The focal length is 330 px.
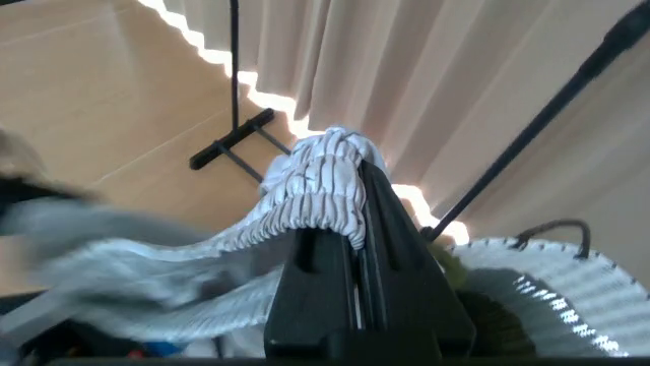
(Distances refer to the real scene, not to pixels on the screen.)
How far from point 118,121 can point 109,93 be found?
0.169 metres

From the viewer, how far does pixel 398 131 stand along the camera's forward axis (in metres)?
1.048

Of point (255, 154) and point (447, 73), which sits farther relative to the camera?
point (255, 154)

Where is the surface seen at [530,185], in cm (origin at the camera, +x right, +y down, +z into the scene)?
(55.8, 0.5, 87.8)

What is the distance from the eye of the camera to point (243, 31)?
1.255 metres

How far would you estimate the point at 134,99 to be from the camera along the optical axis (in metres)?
1.291

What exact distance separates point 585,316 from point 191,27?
1699mm

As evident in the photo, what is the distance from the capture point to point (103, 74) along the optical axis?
1.341 metres

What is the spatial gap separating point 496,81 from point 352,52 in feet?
1.363

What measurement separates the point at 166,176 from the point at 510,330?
1.131 metres

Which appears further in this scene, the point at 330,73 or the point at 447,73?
the point at 330,73

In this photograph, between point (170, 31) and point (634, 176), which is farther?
point (170, 31)

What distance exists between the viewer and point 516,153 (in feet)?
1.869

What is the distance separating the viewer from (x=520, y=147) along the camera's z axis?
56.1cm

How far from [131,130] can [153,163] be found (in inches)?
7.25

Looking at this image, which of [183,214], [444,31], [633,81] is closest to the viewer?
[633,81]

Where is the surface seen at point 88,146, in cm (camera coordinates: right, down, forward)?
(-82.1, -12.8, 113.0)

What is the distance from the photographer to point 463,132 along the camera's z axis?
92.6 centimetres

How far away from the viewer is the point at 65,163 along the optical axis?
1.076 m

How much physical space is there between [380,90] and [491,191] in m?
0.447

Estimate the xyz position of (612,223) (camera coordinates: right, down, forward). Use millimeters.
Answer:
(716, 98, 803)

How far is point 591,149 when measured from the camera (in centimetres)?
73.3

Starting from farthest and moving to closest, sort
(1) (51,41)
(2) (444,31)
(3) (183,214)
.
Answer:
(1) (51,41)
(3) (183,214)
(2) (444,31)
